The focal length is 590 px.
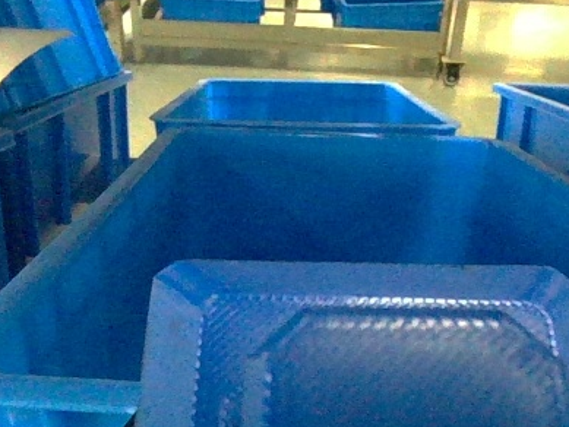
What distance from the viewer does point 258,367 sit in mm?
65

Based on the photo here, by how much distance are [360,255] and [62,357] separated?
39.2 cm

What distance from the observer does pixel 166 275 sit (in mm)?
70

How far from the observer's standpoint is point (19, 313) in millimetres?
215

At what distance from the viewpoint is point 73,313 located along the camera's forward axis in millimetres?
266

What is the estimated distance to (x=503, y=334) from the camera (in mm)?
66

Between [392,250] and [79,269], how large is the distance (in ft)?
1.26

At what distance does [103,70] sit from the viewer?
874mm

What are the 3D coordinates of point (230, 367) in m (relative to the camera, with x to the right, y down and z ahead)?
(-0.006, 0.017, 0.065)

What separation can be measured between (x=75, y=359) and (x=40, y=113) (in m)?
0.42

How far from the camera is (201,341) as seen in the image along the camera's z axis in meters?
0.07

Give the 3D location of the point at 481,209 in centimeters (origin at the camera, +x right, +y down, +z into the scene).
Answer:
(18.7, -0.3, 56.4)

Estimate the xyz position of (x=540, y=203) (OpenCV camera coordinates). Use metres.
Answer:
(0.195, -0.007, 0.451)

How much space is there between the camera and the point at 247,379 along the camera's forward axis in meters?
0.07

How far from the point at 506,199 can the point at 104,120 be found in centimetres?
59.3

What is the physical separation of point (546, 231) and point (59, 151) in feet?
1.73

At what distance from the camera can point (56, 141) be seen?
68.5cm

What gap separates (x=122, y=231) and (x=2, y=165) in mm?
265
